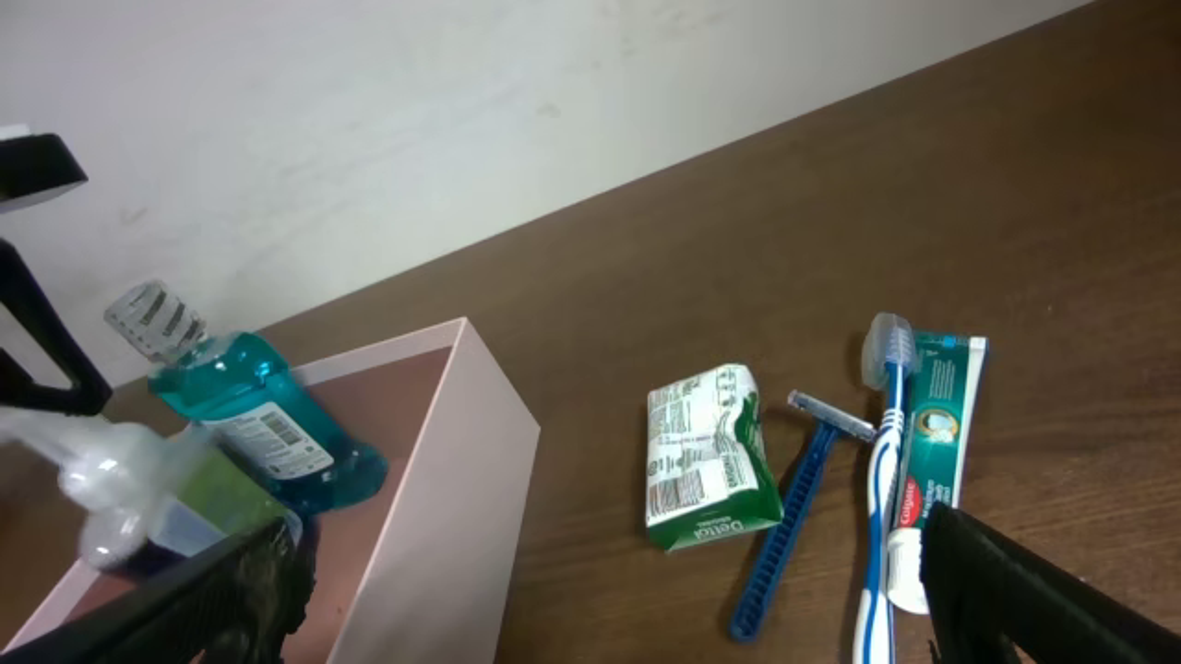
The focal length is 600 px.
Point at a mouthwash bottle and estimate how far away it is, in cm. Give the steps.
Pixel: (224, 380)
Edge pixels: (125, 295), (364, 498)
Span in pixels = √((364 − 125)² + (498 − 295)²) = 314 px
Real span ≈ 17.3 cm
Depth = focal length × real span / span in pixels = 600 × 17.3 / 314 = 33.1 cm
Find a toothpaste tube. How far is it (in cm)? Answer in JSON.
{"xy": [945, 384], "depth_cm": 26.5}
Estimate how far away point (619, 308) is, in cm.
44.1
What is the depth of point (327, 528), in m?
0.089
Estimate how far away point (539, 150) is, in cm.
59.7
